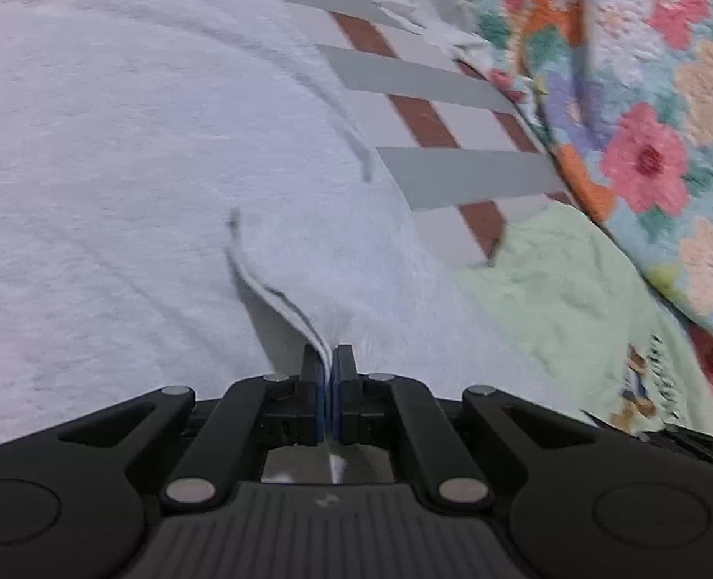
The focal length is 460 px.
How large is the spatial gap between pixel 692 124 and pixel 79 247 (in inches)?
29.17

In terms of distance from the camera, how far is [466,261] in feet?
1.196

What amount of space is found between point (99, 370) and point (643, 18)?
0.753 meters

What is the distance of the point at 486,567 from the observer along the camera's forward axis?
0.047 meters

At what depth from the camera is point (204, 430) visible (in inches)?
3.22

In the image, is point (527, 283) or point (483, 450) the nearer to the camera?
point (483, 450)

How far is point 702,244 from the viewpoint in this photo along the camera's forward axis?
515mm

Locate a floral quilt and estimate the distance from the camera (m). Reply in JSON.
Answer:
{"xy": [661, 50], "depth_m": 0.513}

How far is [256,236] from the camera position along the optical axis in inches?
8.89

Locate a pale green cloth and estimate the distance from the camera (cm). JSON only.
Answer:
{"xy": [556, 292], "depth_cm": 34.9}

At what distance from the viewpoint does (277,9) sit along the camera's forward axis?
37.1 centimetres

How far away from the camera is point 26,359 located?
5.84 inches

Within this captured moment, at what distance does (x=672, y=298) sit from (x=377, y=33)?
50.5 centimetres

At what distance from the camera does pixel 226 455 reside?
73 mm

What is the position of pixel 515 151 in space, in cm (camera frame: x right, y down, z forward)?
(20.0, -16.8, 53.9)

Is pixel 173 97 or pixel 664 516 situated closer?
pixel 664 516

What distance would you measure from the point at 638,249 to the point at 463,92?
30.7cm

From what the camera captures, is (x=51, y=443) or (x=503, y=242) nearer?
(x=51, y=443)

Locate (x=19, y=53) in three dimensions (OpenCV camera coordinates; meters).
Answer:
(-0.207, -0.143, 0.204)

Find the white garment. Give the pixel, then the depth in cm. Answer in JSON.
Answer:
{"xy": [58, 112], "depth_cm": 20.7}
